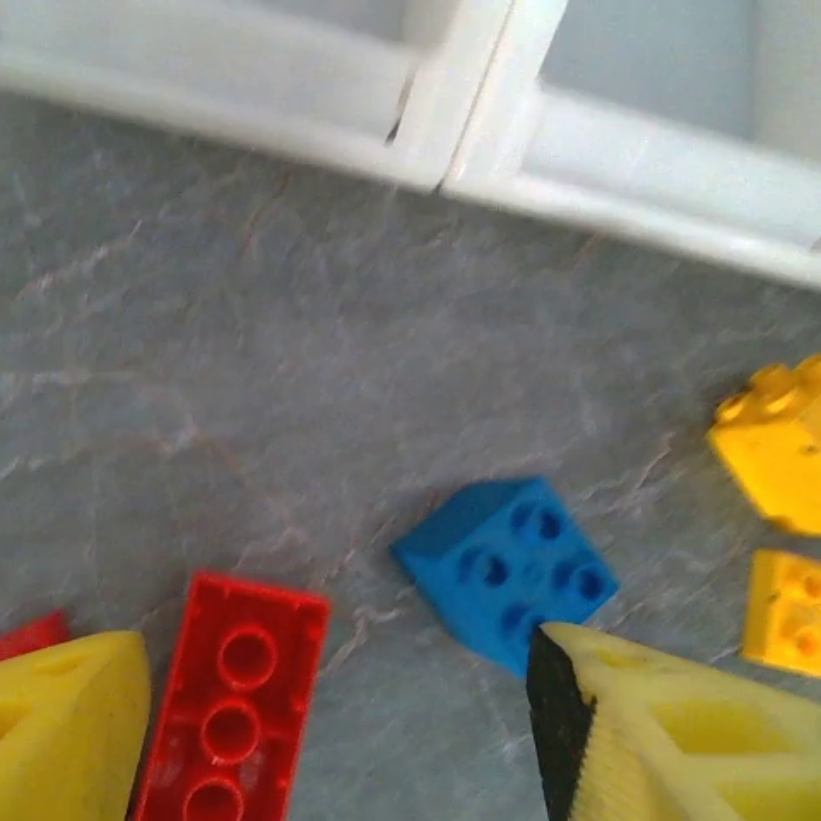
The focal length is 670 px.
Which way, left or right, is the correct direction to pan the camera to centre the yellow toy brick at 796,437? right
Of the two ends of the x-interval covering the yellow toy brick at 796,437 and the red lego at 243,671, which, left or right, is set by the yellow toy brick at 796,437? right
